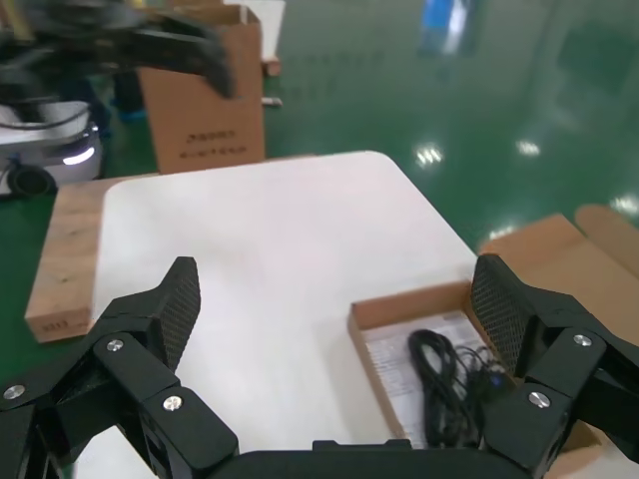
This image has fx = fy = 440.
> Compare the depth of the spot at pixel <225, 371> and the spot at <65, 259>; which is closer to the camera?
spot at pixel <225, 371>
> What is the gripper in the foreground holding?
Nothing
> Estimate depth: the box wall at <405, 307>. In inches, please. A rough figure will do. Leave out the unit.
23
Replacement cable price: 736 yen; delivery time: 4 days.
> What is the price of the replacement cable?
The replacement cable costs 736 yen.
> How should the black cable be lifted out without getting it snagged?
Grip the bundled part and lift slowly
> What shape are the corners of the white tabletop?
The corners of the white tabletop are rounded.
